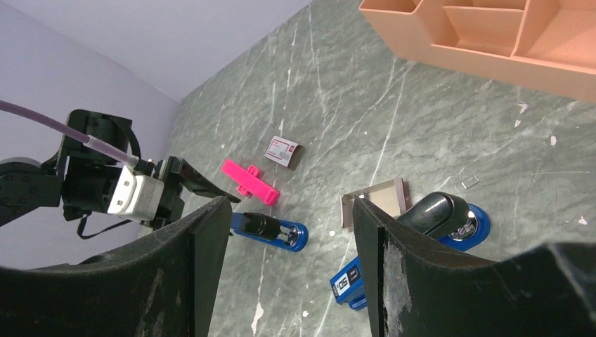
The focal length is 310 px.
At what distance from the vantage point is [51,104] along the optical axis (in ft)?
2.363

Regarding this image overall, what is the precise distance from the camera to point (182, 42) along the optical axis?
0.760 m

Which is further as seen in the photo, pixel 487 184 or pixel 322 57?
pixel 322 57

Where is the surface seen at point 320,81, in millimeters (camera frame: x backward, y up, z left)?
(-491, 139, -27)

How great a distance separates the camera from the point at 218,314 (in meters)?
0.442

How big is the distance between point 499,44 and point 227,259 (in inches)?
17.55

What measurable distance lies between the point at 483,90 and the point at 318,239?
0.240 meters

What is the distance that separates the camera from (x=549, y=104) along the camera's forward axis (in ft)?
0.841

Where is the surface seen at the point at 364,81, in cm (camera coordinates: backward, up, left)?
(-42.2, 11.9, -8.4)

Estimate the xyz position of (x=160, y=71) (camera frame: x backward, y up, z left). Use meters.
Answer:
(-0.867, 0.272, 0.409)

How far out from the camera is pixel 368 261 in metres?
0.115

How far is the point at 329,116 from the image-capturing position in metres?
0.441

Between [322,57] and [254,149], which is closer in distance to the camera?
[322,57]

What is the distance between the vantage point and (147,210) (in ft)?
0.994

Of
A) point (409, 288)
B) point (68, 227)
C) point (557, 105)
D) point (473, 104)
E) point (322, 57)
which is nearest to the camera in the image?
point (409, 288)

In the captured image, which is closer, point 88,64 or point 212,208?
point 212,208

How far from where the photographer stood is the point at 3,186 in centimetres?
30.7

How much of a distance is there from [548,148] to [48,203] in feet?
1.627

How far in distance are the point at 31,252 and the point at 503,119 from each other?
2.817 feet

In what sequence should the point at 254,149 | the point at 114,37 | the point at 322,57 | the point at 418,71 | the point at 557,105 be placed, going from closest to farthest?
the point at 557,105
the point at 418,71
the point at 322,57
the point at 254,149
the point at 114,37

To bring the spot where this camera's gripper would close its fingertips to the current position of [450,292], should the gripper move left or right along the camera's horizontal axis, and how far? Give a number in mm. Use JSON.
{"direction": "right", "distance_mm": 31}

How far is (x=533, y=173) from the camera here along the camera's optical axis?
0.245 metres

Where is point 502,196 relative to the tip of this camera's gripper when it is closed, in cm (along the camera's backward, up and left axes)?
(-10.5, -0.6, -17.3)

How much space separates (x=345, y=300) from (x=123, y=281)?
0.253 metres

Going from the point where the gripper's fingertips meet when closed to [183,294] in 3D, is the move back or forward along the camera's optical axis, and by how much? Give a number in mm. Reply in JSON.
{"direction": "back", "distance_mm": 57}

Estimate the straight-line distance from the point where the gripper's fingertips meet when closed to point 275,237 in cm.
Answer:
22.4

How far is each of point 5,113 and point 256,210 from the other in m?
0.622
